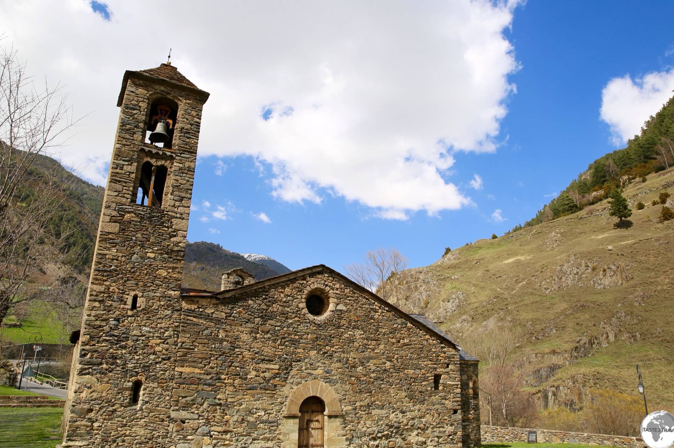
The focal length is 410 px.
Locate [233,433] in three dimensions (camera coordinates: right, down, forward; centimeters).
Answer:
(-309, 627, 1224)

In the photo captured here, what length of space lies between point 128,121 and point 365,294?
1031cm

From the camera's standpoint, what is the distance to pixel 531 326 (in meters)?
50.6

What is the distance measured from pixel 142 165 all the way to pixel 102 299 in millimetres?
4544

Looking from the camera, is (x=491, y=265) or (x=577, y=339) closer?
(x=577, y=339)

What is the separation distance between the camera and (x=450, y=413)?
15675mm

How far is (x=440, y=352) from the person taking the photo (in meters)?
16.3

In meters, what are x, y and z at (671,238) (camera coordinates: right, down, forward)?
(45.66, 2.07, 55.28)

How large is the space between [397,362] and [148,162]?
11.4 m

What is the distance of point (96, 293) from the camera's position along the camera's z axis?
39.4ft

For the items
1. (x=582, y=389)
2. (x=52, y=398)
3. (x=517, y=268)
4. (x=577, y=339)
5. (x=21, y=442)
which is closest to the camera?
(x=21, y=442)

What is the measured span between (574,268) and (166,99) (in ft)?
201

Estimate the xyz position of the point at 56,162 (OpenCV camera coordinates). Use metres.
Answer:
(-9.08, -2.00, 13.40)

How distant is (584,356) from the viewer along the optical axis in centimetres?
4176

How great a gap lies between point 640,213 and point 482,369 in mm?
52902

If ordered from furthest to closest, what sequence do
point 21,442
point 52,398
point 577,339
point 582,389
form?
point 577,339 > point 582,389 > point 52,398 > point 21,442

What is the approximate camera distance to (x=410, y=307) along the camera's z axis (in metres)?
75.3

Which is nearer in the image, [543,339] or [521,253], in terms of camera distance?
[543,339]

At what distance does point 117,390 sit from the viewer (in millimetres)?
11453

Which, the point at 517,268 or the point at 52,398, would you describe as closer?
the point at 52,398

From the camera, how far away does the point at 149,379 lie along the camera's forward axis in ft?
38.8

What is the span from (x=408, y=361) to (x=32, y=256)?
13.7 metres

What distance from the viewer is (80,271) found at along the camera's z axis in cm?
5561
